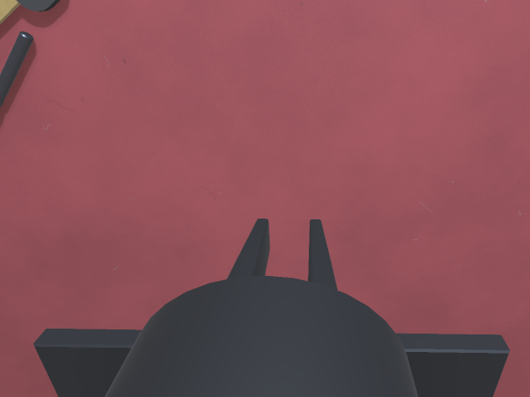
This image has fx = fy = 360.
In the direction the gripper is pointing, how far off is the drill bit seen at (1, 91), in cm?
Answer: That'd be 2.7 cm.
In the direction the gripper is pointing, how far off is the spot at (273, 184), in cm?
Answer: That'd be 3.8 cm.
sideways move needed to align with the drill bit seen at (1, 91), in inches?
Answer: My estimate is 5.0 in left.
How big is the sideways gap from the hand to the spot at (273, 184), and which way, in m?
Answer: Maybe 0.011 m left.
